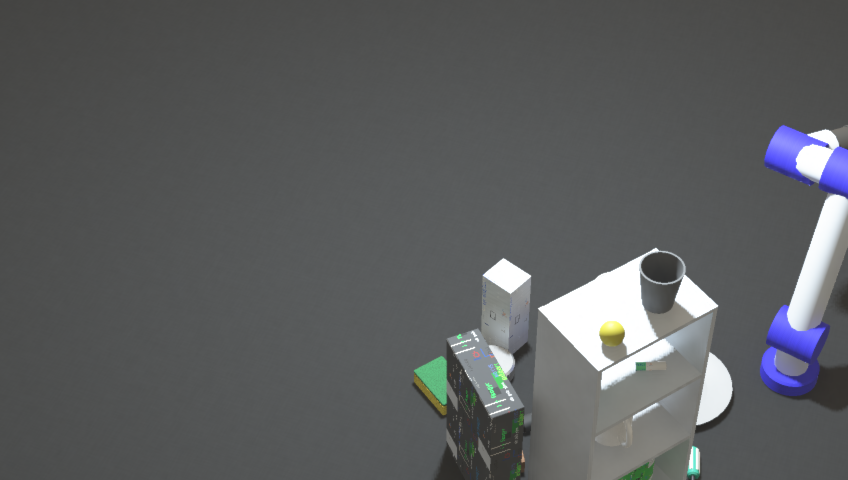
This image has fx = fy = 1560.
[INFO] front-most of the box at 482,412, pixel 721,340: The box at 482,412.
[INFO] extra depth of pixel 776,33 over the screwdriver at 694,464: 0.9 metres.
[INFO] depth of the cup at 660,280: 2.4 metres.
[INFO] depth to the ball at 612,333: 2.4 metres.
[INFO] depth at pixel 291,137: 3.5 metres.
